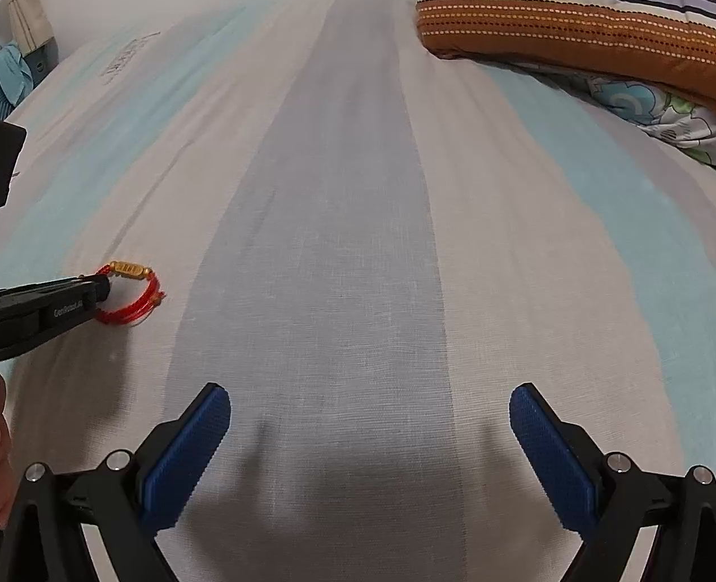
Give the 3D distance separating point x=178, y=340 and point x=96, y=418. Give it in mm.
about 71 millimetres
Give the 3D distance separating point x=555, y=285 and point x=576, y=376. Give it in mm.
about 64 millimetres
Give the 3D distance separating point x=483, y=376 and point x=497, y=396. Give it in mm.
about 13 millimetres
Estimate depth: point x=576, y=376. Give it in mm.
about 161 millimetres
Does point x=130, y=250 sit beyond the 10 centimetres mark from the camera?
yes
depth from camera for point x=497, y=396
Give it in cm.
about 15.8 centimetres
